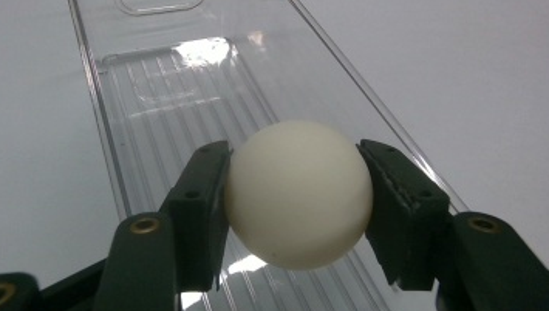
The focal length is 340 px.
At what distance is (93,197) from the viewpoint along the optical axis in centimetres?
16.7

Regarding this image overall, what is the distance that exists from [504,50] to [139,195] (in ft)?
1.082

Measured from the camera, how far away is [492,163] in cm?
22.7

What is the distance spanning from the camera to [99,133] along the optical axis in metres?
0.177

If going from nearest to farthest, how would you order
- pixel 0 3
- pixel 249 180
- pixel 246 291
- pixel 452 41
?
pixel 249 180, pixel 246 291, pixel 0 3, pixel 452 41

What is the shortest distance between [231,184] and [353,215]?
31mm

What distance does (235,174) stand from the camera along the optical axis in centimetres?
8.7

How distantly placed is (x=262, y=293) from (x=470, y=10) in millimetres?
342

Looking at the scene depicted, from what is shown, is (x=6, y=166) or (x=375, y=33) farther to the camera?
(x=375, y=33)

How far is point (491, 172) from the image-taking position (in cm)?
22.3

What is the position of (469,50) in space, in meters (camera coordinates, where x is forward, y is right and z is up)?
(0.297, 0.171, 0.092)

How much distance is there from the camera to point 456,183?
213 millimetres

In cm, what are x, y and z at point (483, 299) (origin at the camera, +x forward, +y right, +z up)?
(5.5, 3.3, -2.3)

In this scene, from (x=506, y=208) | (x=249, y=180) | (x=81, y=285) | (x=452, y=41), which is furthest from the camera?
(x=452, y=41)

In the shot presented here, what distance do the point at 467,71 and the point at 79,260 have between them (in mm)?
302

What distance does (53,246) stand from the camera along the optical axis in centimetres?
15.1

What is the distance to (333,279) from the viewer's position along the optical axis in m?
0.165

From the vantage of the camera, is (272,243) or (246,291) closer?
(272,243)

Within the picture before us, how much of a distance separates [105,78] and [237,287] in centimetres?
15.2

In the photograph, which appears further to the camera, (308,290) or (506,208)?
(506,208)

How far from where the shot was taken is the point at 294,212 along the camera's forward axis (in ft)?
0.253

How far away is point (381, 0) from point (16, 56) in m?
0.302

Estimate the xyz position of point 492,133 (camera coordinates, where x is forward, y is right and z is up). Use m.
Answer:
(0.243, 0.155, 0.016)
